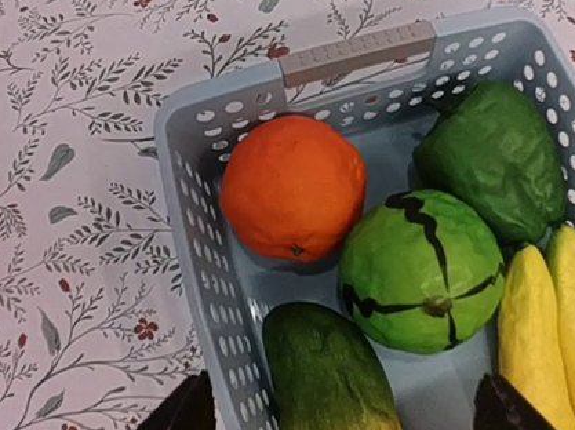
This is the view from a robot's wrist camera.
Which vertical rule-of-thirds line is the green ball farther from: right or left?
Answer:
left
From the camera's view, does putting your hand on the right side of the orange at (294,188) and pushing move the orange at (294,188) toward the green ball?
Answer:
no
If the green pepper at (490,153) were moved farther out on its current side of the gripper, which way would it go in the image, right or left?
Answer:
right
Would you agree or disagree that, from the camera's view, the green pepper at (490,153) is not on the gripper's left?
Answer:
agree
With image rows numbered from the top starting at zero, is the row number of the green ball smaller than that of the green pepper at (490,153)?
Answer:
no
